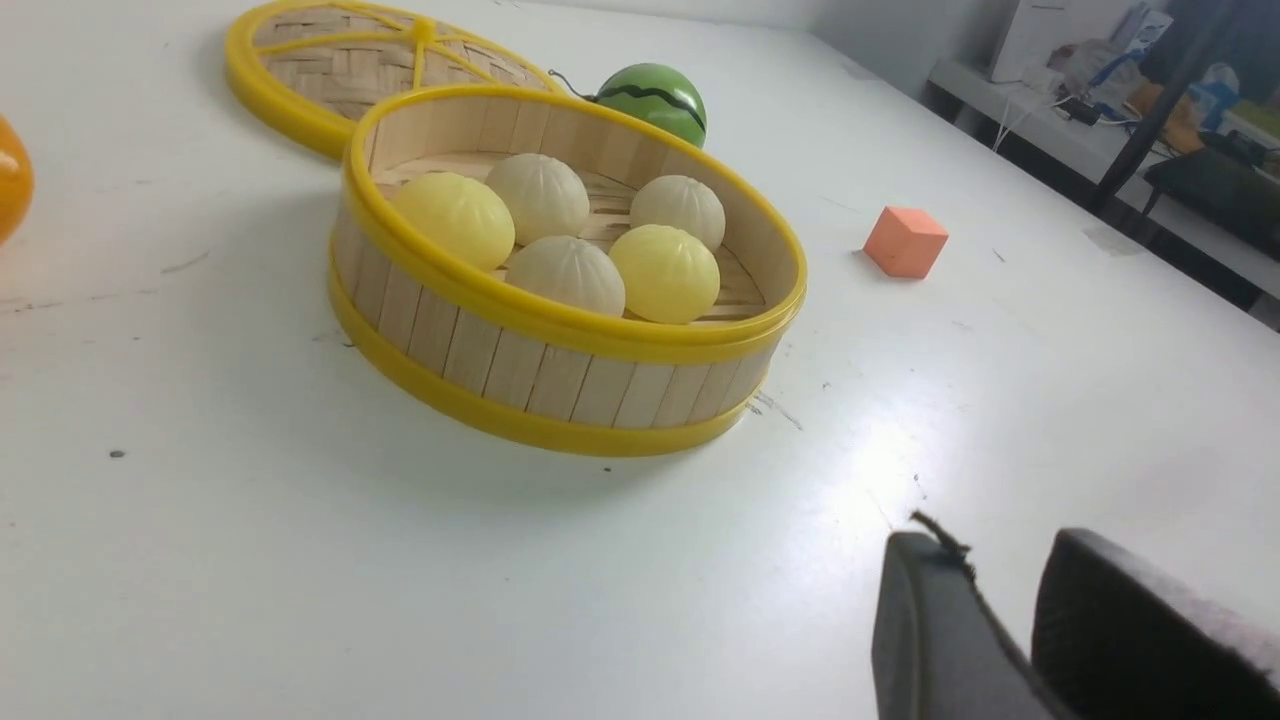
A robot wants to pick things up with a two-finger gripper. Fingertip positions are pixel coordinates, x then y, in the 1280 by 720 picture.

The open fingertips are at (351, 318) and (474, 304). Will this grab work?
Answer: Yes

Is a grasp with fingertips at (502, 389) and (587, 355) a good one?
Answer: No

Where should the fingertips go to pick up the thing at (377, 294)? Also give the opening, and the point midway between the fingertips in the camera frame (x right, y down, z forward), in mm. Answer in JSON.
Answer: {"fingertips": [[287, 187], [442, 210]], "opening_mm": 68, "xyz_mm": [-127, -79, 415]}

